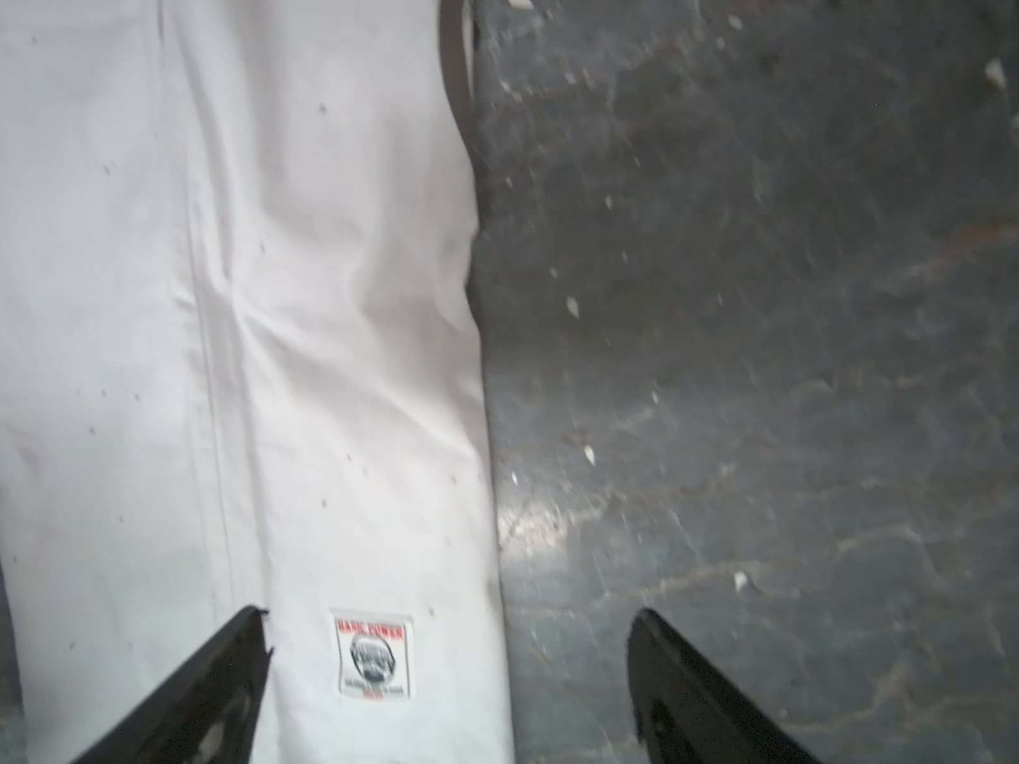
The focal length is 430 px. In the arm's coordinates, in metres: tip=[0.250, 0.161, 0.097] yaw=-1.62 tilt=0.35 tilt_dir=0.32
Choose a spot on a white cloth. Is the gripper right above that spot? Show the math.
White cloth: at (198, 173)
Where the gripper would land: (473, 478)
Gap right in the picture: about -0.112 m
Gap up in the picture: about 0.119 m
Picture right, in the arm's axes = (cos(yaw), sin(yaw)) = (cos(-1.62), sin(-1.62)) = (-0.049, -0.999)
Picture up, in the arm's axes = (-sin(yaw), cos(yaw)) = (0.999, -0.049)
Move = gap right * picture right + gap up * picture up = -0.112 * (-0.049, -0.999) + 0.119 * (0.999, -0.049) = (0.124, 0.106) m
Goal = tip + move = (0.250, 0.161) + (0.124, 0.106) = (0.374, 0.267) m
Length of the move = sqrt(0.124^2 + 0.106^2) = 0.163 m
Lined up (within 0.02 m)? 0.163 >= 0.02, so no
